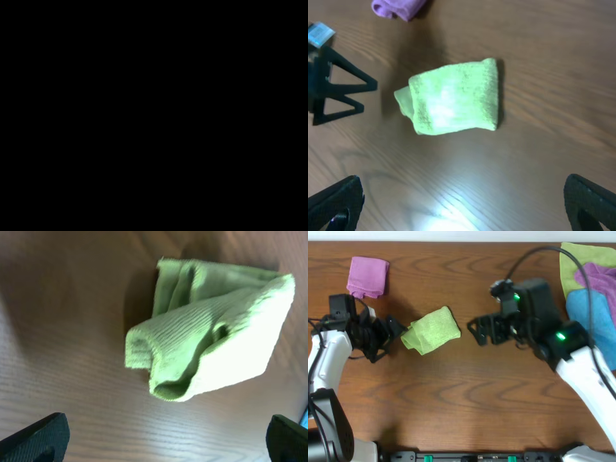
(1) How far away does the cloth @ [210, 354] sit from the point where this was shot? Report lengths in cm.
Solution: 15.1 centimetres.
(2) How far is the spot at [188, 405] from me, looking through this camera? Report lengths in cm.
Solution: 25.0 centimetres.
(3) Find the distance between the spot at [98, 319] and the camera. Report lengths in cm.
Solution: 15.2 centimetres.
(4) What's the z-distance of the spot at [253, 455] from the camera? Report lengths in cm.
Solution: 45.0 centimetres.
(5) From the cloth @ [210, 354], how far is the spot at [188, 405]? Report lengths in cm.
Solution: 11.7 centimetres.
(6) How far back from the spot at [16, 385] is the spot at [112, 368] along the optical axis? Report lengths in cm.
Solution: 3.3 centimetres.
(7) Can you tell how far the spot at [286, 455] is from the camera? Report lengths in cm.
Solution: 7.8 centimetres.
